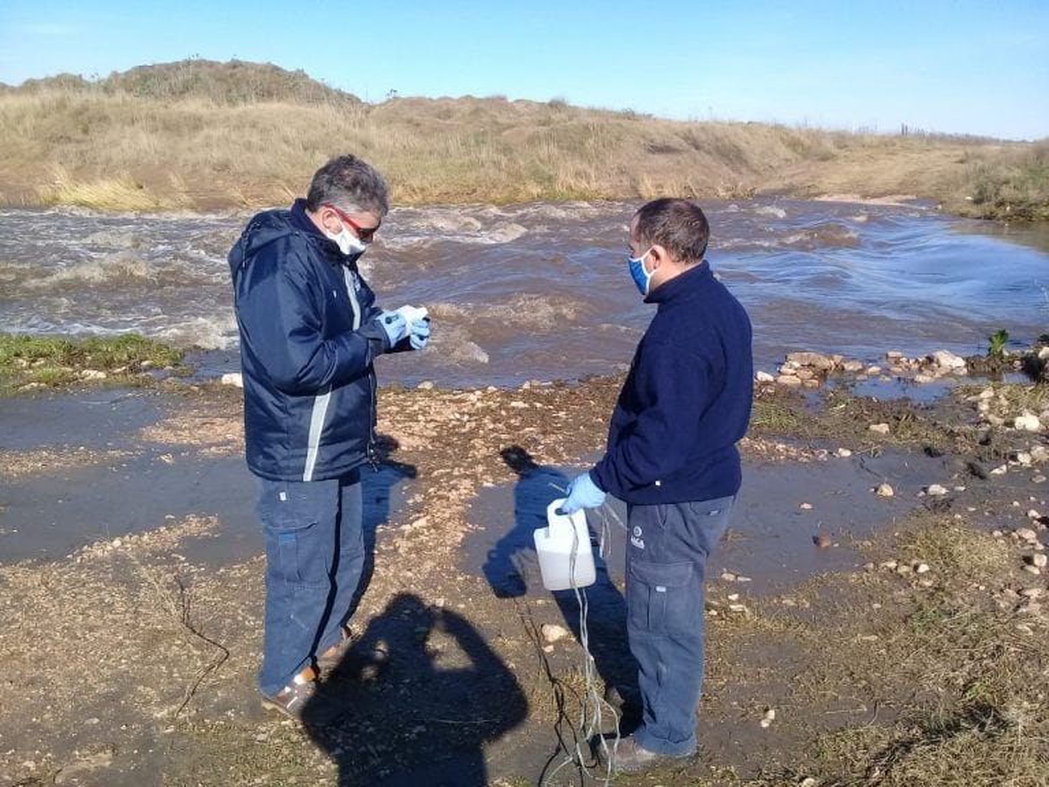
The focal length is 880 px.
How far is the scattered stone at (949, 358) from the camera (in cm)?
868.8
